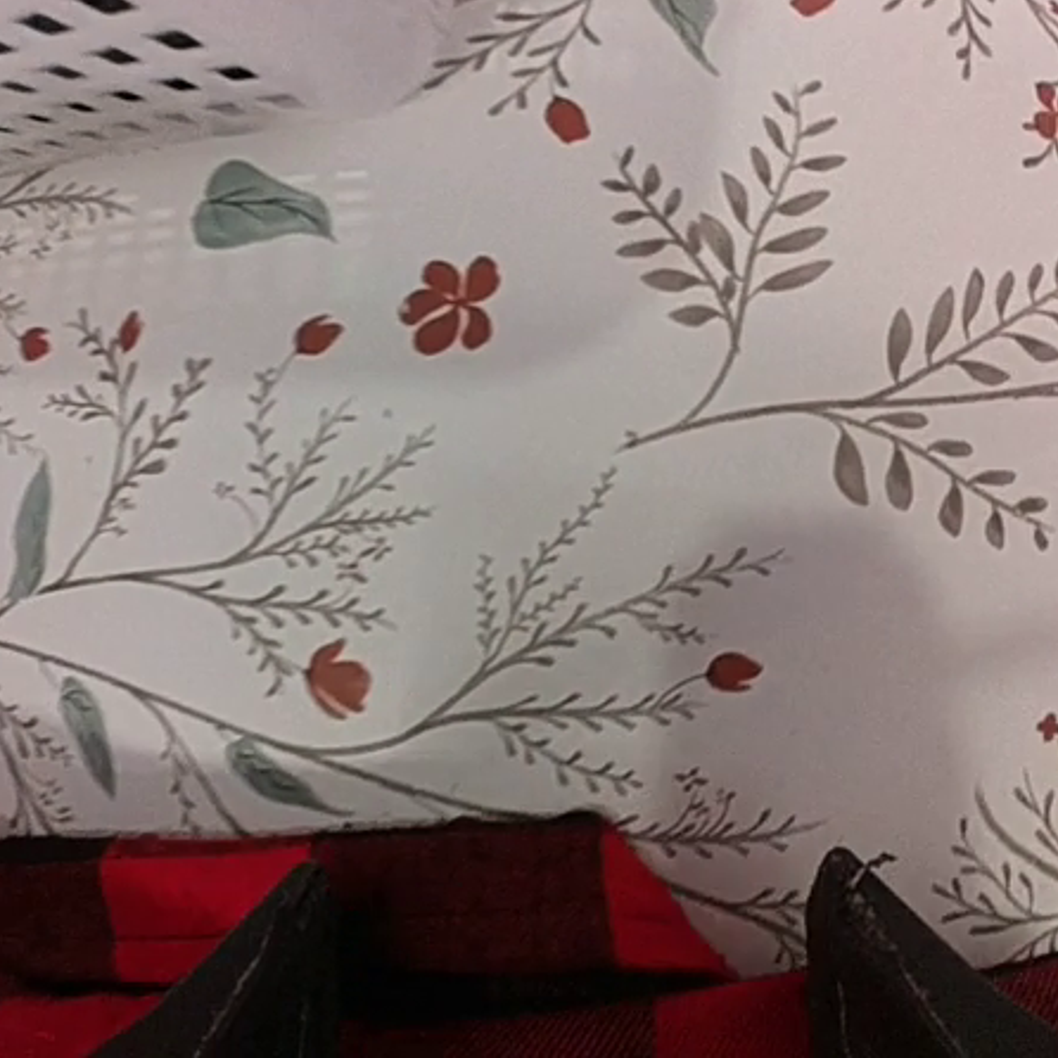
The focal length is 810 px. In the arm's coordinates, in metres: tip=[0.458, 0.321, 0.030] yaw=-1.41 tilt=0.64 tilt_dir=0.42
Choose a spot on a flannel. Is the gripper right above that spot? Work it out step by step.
Flannel: pixel (475, 940)
Where the gripper would land: (573, 897)
Offset right in the image ≈ -0.012 m
Offset up in the image ≈ -0.007 m
Image right, in the arm's axes = (cos(yaw), sin(yaw)) = (cos(-1.41), sin(-1.41)) = (0.160, -0.987)
Image up, in the arm's axes = (-sin(yaw), cos(yaw)) = (0.987, 0.160)
Move = offset right × image right + offset up × image up = -0.012 × (0.160, -0.987) + (-0.007) × (0.987, 0.160) = (-0.009, 0.011) m
Goal = tip + move = (0.458, 0.321) + (-0.009, 0.011) = (0.449, 0.332) m
Length of the move = √((-0.009)² + 0.011²) = 0.014 m
Lined up (within 0.02 m)? 0.014 < 0.02, so yes
